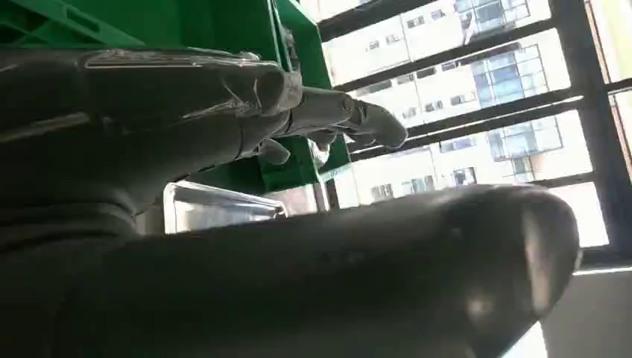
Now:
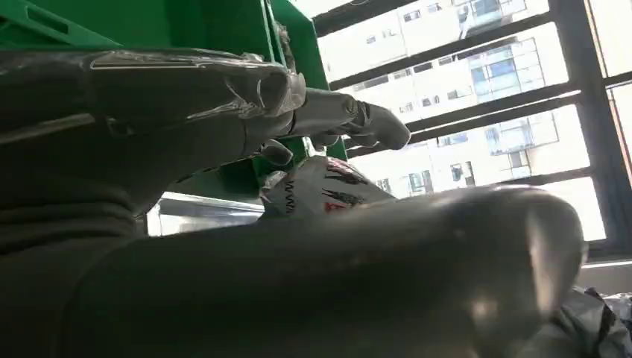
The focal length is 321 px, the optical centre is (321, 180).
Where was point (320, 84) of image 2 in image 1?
[325, 87]
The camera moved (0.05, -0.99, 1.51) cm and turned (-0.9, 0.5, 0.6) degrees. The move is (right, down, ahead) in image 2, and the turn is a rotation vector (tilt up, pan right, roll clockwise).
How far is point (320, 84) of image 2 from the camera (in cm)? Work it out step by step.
Match in image 1: (325, 87)
Lens distortion: small
Corrected for the turn = (325, 87) rotated by (0.9, -0.5, -0.6) degrees = (321, 81)
Shift in y = 81 − 84 = -3 px, too small to triangulate
Depth by eye ≈ 69.2 cm
